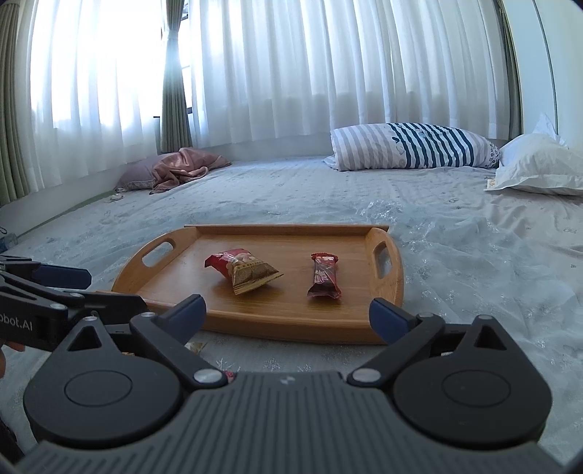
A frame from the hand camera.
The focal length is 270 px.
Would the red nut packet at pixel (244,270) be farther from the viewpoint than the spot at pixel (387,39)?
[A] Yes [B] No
B
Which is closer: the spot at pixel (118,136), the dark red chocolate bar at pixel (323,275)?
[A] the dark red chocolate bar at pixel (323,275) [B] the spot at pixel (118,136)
A
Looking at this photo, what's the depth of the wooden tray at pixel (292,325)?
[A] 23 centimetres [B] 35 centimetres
A
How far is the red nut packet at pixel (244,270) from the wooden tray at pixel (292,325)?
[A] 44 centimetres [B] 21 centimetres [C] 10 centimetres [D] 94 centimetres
C
